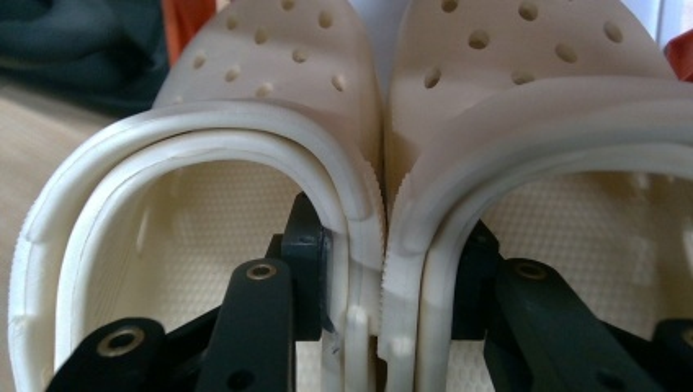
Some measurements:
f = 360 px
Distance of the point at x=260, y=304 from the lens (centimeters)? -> 6.6 cm
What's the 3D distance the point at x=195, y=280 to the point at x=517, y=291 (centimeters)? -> 13.9 cm
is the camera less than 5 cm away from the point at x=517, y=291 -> no
